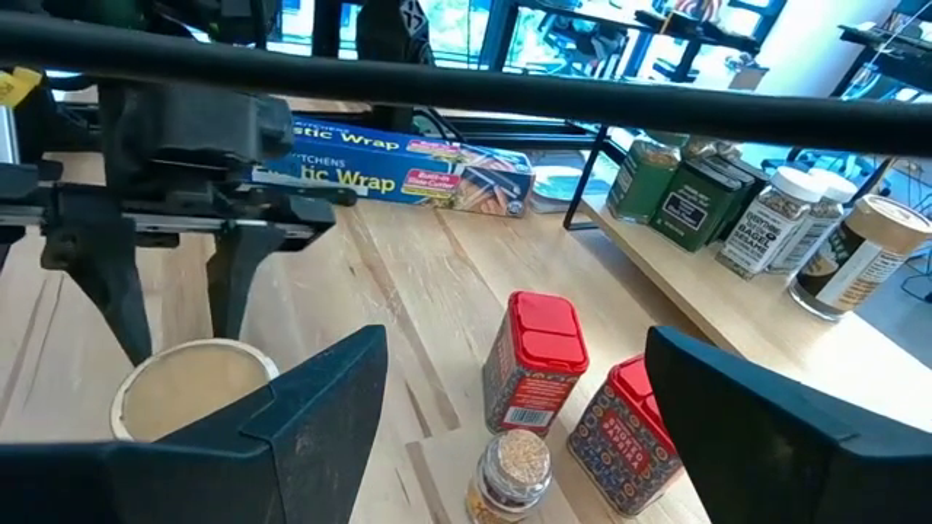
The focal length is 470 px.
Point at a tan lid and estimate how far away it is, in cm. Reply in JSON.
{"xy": [195, 377], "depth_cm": 19.1}
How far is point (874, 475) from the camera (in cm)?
5.2
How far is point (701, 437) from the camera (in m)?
0.08
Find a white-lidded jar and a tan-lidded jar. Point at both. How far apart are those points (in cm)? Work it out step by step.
White-lidded jar: at (823, 217), depth ~ 46.2 cm
Tan-lidded jar: at (871, 242), depth ~ 41.1 cm
Offset in the image plane ~ 2.7 cm
Depth offset = 46.2 - 41.1 = 5.1 cm
Distance = sqrt(offset in the image plane**2 + depth offset**2) = sqrt(2.7**2 + 5.1**2) = 5.8 cm
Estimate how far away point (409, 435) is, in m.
0.31
